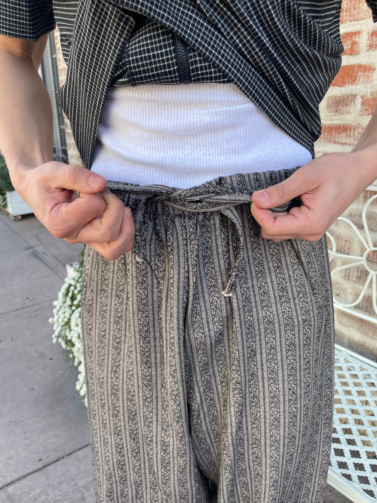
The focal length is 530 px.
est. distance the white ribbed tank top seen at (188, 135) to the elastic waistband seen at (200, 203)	8.7 centimeters
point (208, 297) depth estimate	68.4 centimeters
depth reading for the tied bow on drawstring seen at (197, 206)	67.5 centimeters
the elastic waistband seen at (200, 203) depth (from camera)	67.2 centimeters
